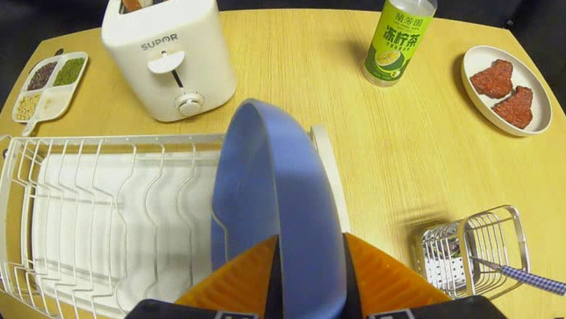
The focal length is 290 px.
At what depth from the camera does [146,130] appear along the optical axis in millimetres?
344

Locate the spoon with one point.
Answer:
(524,276)

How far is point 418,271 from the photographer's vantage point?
26.9cm

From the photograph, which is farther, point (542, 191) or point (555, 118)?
point (555, 118)

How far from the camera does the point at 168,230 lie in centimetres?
28.6

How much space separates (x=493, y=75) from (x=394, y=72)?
0.688 ft

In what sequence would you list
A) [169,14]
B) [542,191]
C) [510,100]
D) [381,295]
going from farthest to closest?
[510,100]
[542,191]
[169,14]
[381,295]

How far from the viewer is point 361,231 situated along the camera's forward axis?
0.296 metres

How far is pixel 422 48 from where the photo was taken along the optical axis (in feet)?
1.351

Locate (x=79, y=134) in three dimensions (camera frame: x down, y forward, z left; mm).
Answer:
(-28, 337, 295)

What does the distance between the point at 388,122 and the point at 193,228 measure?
276mm

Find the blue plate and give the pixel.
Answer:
[273,210]

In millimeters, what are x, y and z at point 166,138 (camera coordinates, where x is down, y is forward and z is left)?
(-20, 259, 112)

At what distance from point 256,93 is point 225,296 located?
0.322 meters

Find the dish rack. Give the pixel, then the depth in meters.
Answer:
(97, 229), 0.282 meters

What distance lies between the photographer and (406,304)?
0.252 feet

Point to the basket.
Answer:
(474, 251)

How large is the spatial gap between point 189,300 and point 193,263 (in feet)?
0.684

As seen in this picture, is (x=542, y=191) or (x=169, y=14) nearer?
(x=169, y=14)

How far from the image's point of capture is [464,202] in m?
0.301

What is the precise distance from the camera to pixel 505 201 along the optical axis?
0.971 ft
